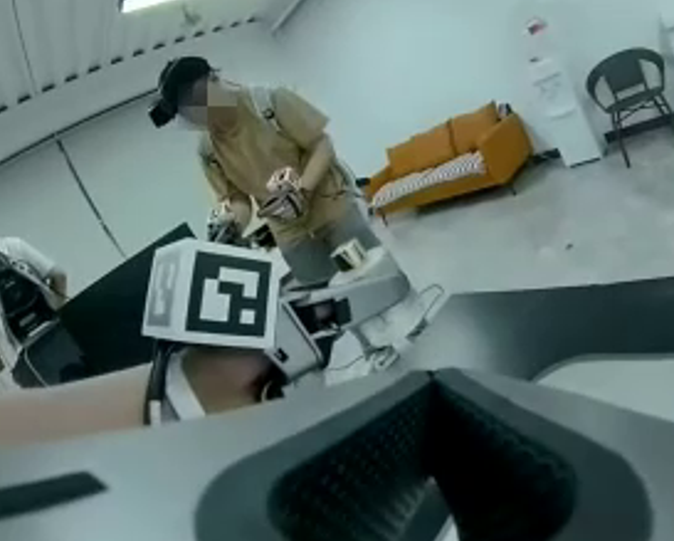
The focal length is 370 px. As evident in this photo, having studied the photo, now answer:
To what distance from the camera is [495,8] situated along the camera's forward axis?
227.7cm

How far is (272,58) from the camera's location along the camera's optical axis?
13.687 ft

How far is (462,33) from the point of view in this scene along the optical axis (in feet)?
8.544

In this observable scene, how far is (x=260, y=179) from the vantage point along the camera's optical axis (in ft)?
4.665

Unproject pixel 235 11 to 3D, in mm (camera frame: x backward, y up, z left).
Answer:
(-3565, 2763, 1266)

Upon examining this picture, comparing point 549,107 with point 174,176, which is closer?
point 549,107

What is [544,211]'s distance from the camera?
213.7 centimetres

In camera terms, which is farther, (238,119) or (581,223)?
(581,223)

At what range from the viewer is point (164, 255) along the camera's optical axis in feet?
0.901

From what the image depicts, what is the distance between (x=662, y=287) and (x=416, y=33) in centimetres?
343.5

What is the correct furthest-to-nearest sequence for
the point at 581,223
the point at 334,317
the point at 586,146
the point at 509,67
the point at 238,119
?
the point at 509,67, the point at 586,146, the point at 581,223, the point at 238,119, the point at 334,317

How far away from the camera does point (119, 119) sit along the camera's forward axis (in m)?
3.612

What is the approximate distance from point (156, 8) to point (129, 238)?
7.257ft

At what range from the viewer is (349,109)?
407.1 cm

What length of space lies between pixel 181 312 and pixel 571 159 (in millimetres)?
2925

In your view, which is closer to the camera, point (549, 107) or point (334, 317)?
point (334, 317)

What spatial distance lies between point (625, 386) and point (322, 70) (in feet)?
14.628

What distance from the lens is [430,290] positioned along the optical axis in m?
2.246

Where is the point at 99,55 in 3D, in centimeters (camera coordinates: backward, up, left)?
(-305.7, 187.5, 237.7)

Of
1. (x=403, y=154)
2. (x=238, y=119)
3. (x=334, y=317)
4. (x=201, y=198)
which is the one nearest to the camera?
(x=334, y=317)

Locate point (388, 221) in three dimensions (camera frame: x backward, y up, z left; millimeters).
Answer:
(-4037, 532, -554)

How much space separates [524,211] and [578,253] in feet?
2.599

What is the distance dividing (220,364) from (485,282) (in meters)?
1.896
